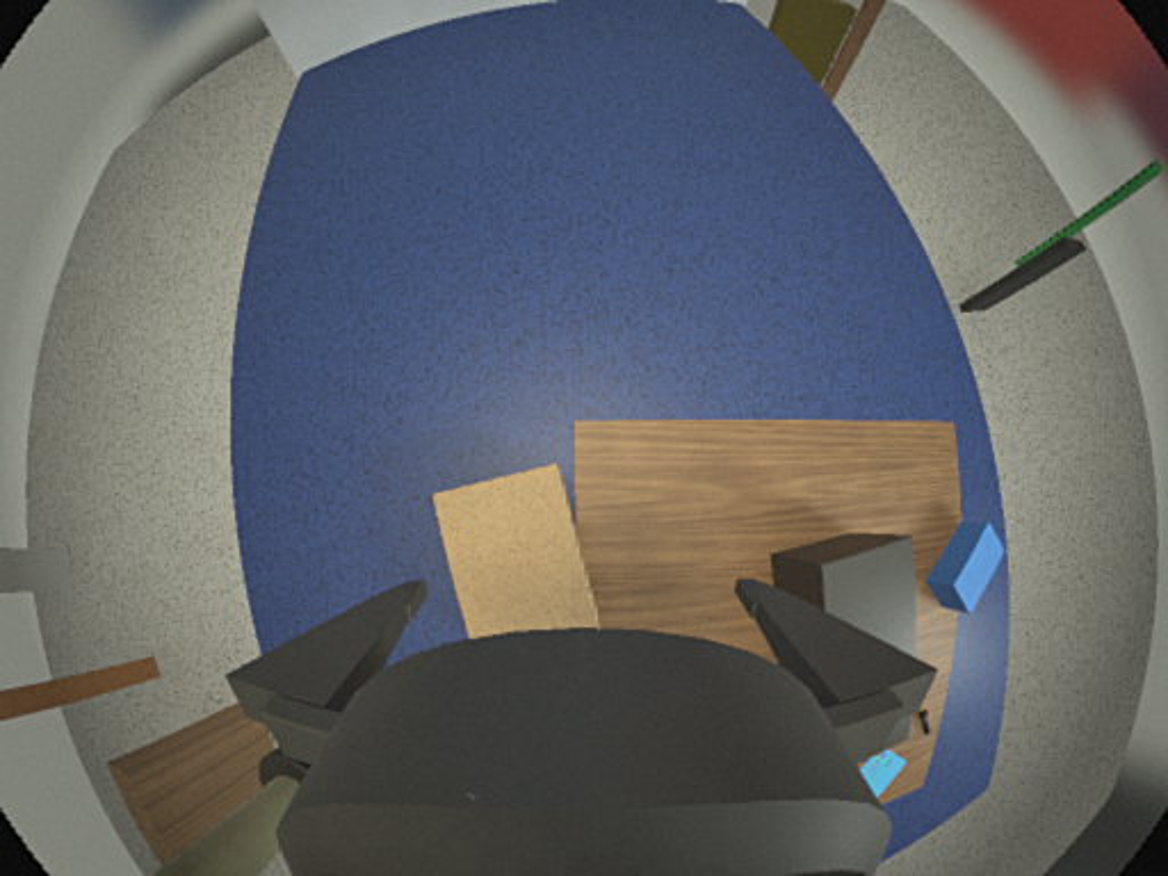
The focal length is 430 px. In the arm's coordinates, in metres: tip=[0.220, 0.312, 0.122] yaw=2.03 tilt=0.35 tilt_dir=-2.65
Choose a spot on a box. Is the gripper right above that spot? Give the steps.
Box: pixel (516, 555)
Where the gripper would land: (584, 541)
Gap right in the image ≈ -0.038 m
Gap up in the image ≈ -0.006 m
Image right, in the arm's axes = (cos(yaw), sin(yaw)) = (cos(2.03), sin(2.03)) = (-0.443, 0.896)
Image up, in the arm's axes = (-sin(yaw), cos(yaw)) = (-0.896, -0.443)
Move = gap right × image right + gap up × image up = -0.038 × (-0.443, 0.896) + (-0.006) × (-0.896, -0.443) = (0.022, -0.031) m
Target = tip + move = (0.220, 0.312) + (0.022, -0.031) = (0.242, 0.281) m
Distance to move = √(0.022² + (-0.031)²) = 0.038 m
Lined up (within 0.02 m)? 0.038 ≥ 0.02, so no
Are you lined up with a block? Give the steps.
Block: pixel (966, 566)
Where the gripper would land: (584, 541)
Gap right in the image ≈ 0.302 m
Gap up in the image ≈ -0.043 m
Image right, in the arm's axes = (cos(yaw), sin(yaw)) = (cos(2.03), sin(2.03)) = (-0.443, 0.896)
Image up, in the arm's axes = (-sin(yaw), cos(yaw)) = (-0.896, -0.443)
Move = gap right × image right + gap up × image up = 0.302 × (-0.443, 0.896) + (-0.043) × (-0.896, -0.443) = (-0.095, 0.290) m
Target = tip + move = (0.220, 0.312) + (-0.095, 0.290) = (0.125, 0.602) m
Distance to move = √((-0.095)² + 0.290²) = 0.305 m
Lined up (within 0.02 m)? 0.305 ≥ 0.02, so no
